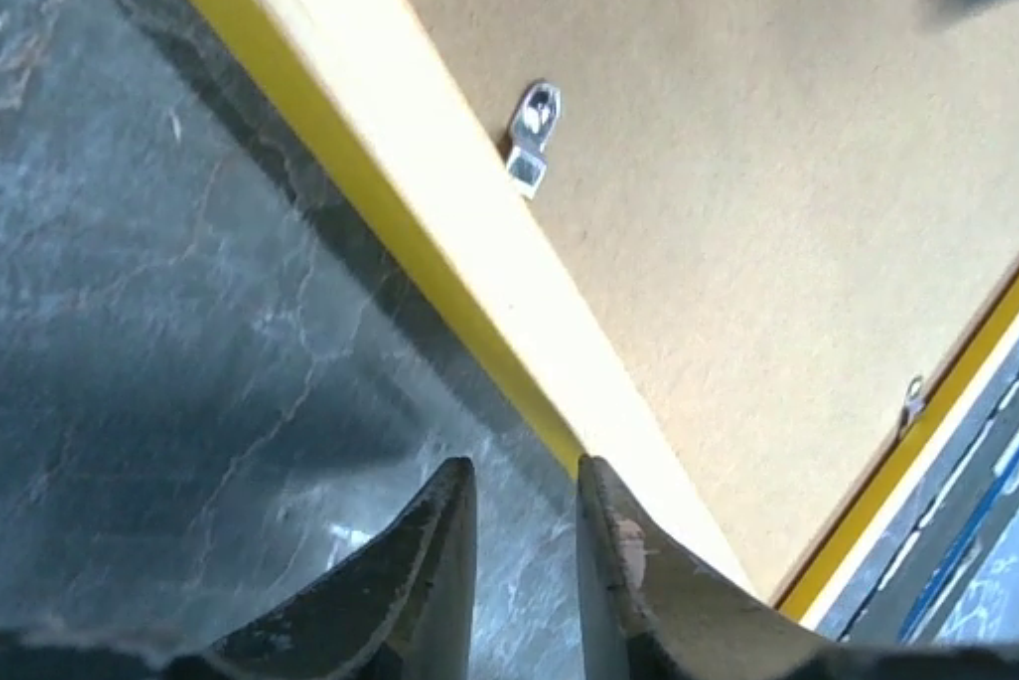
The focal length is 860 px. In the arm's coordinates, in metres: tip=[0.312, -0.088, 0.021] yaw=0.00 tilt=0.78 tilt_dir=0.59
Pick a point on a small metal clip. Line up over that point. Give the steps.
Small metal clip: at (535, 134)
Where the gripper would land: (470, 437)
Gap right in the image ≈ 0.010 m
Gap up in the image ≈ 0.055 m
Image right, in the arm's axes = (cos(yaw), sin(yaw)) = (cos(0.00), sin(0.00)) = (1.000, 0.000)
Image up, in the arm's axes = (-sin(yaw), cos(yaw)) = (0.000, 1.000)
Move = gap right × image right + gap up × image up = 0.010 × (1.000, 0.000) + 0.055 × (0.000, 1.000) = (0.010, 0.055) m
New position = tip + move = (0.312, -0.088) + (0.010, 0.055) = (0.322, -0.033) m
Length of the move = √(0.010² + 0.055²) = 0.056 m
Lined up before the move (within 0.02 m)? 0.056 ≥ 0.02, so no
